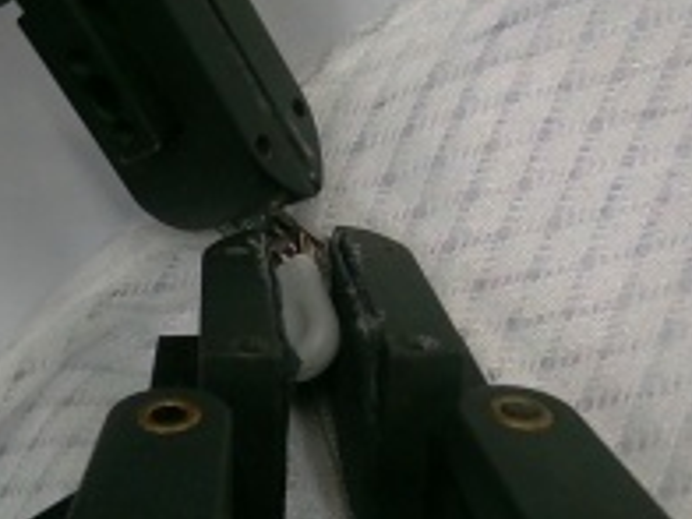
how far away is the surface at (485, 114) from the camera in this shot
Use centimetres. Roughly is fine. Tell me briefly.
About 13 cm.

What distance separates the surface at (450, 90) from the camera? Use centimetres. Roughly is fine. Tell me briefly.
It's about 13 cm away.

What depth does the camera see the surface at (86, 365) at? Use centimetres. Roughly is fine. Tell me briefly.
Roughly 13 cm from the viewpoint.

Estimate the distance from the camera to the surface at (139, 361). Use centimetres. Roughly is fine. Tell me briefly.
About 12 cm.

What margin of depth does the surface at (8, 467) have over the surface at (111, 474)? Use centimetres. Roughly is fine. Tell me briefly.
About 6 cm further away.

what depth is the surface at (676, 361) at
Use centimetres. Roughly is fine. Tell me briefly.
Around 11 cm.

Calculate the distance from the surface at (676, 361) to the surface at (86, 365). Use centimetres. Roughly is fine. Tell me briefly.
It comes to 9 cm.

